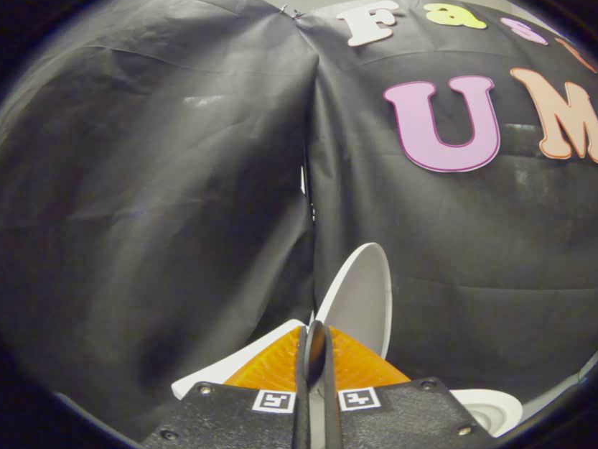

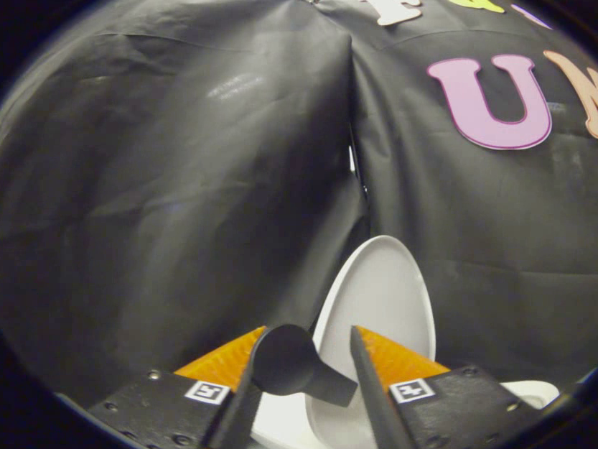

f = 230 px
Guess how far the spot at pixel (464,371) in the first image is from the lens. About 36.1 centimetres.
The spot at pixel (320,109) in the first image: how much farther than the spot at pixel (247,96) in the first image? Around 14.2 centimetres, I think.
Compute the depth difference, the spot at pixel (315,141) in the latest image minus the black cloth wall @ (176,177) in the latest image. By about 12.8 centimetres.
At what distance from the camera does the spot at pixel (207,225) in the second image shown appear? Close to 30.4 centimetres.
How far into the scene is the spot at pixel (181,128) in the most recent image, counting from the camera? It's 31.4 centimetres away.
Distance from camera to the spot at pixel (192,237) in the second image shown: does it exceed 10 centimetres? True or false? true
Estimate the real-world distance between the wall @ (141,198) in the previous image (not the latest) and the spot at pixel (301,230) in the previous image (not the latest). Roughly 37.1 centimetres.
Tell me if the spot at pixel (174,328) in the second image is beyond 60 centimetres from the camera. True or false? false
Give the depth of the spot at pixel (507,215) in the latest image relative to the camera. Looks like 32.8 centimetres.
